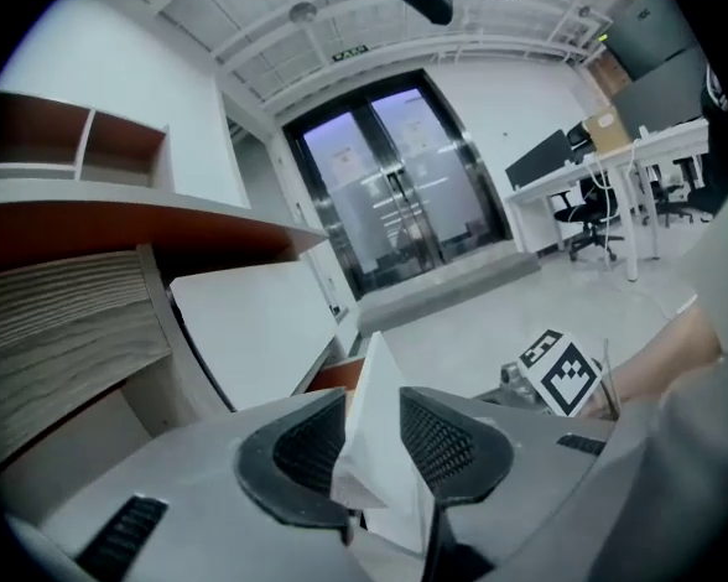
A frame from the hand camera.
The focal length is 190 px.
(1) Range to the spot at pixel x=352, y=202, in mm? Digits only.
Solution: 1908
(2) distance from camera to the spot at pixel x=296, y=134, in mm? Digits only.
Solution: 1807
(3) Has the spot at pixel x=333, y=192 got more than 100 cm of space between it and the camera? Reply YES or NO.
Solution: YES
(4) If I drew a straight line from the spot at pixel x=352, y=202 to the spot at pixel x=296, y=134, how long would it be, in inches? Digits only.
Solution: 45.6
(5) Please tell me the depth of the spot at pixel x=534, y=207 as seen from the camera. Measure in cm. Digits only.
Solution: 145.1
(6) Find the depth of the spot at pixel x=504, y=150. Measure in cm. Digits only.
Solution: 144.1
